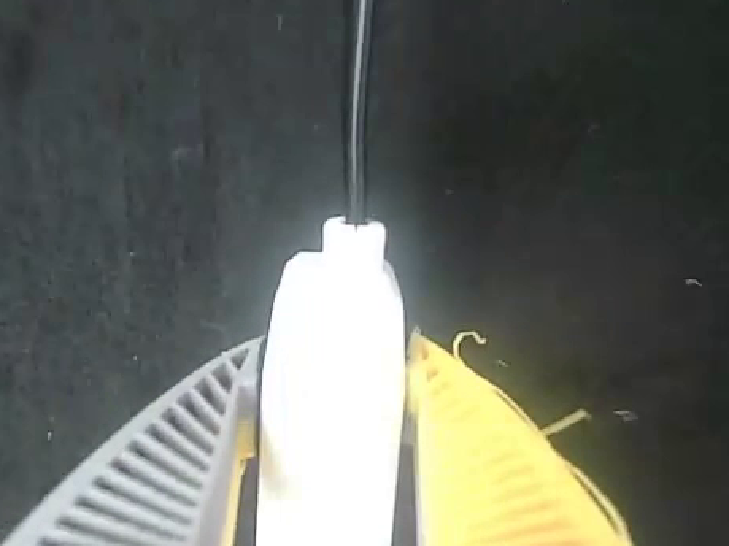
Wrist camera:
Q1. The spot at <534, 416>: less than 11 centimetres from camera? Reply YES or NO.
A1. NO

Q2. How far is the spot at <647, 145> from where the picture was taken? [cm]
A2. about 16.7 centimetres

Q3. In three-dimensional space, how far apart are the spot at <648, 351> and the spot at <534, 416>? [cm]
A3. about 3.3 centimetres

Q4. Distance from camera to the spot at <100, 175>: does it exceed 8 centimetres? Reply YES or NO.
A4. YES

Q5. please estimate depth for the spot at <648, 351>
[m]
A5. about 0.184 metres

